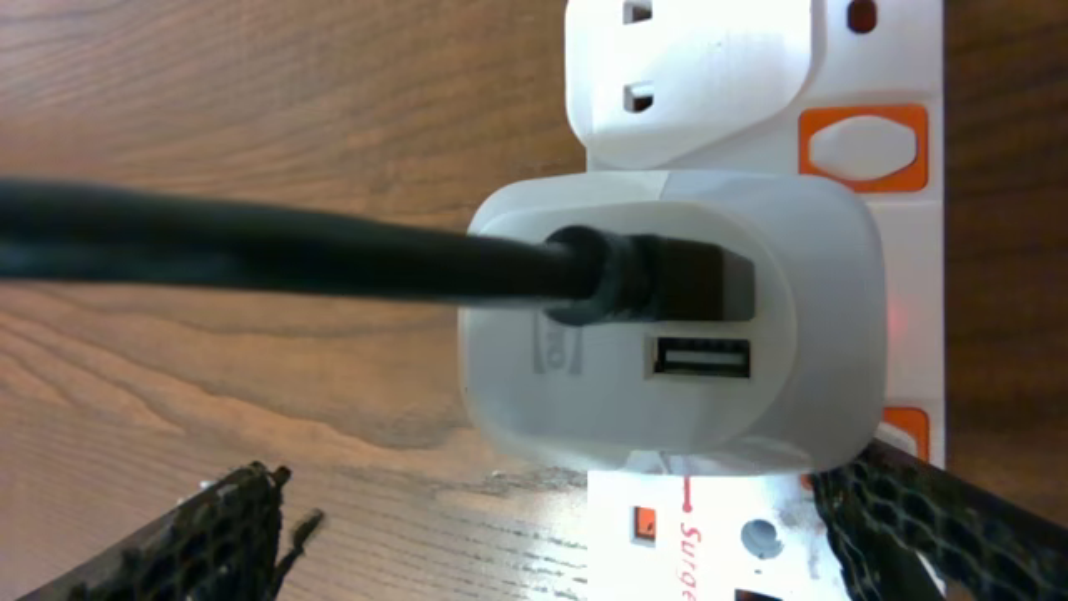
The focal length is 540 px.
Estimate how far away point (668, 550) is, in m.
0.11
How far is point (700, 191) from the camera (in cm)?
7.7
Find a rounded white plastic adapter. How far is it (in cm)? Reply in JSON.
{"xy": [576, 403], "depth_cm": 8.5}
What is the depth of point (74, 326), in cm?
28.1
